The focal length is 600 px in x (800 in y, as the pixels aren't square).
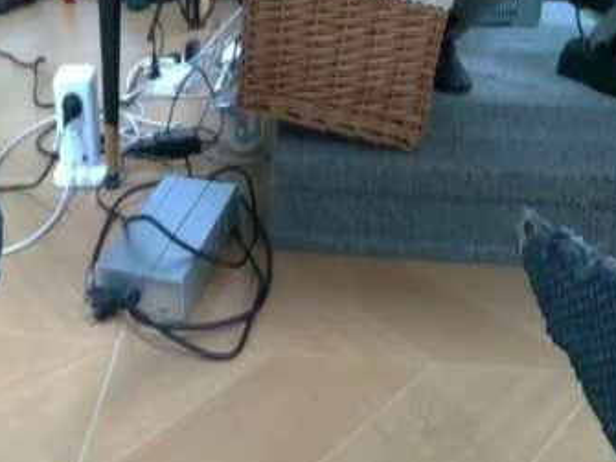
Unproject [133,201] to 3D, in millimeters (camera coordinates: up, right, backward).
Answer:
(40, -313, -1038)

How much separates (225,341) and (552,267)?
68.1 cm

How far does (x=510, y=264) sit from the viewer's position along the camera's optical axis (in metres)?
0.955

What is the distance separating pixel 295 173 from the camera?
35.73 inches

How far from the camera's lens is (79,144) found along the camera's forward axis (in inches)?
41.31

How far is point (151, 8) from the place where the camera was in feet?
7.148

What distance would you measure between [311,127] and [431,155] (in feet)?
0.599

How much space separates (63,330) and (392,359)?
0.427 metres

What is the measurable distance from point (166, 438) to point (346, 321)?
286 millimetres

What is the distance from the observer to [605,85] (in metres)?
1.190

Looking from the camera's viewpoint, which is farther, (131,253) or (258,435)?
(131,253)

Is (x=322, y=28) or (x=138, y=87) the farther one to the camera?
(x=138, y=87)

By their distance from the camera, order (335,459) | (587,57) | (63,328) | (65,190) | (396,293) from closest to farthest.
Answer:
1. (335,459)
2. (63,328)
3. (396,293)
4. (65,190)
5. (587,57)

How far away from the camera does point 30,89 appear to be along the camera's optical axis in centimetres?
147.2

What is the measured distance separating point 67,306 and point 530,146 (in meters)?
0.719

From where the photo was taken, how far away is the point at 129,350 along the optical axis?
738 mm

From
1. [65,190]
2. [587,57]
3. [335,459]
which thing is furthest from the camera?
[587,57]

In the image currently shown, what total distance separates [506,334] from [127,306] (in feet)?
1.622

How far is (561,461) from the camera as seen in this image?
676 millimetres

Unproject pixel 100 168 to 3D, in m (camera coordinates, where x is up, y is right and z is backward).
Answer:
(0.089, -0.390, -1.075)

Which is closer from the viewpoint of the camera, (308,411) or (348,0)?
(308,411)

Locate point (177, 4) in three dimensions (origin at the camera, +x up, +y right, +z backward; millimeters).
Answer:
(662, -505, -2254)

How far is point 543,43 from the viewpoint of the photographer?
1.438m
